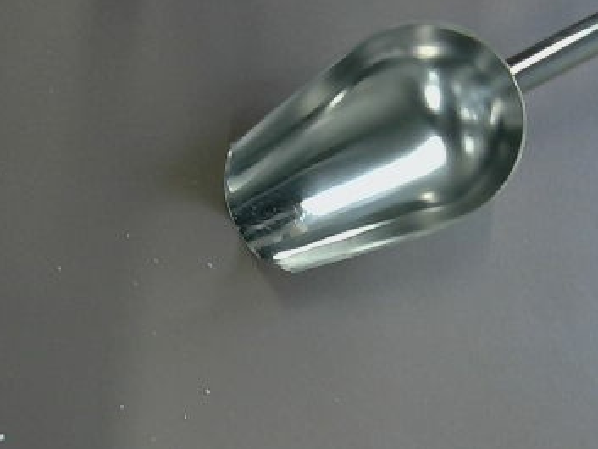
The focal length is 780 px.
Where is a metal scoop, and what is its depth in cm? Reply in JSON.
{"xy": [402, 138], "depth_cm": 38.4}
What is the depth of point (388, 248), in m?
0.40
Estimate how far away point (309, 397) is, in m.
0.40
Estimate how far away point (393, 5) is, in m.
0.42
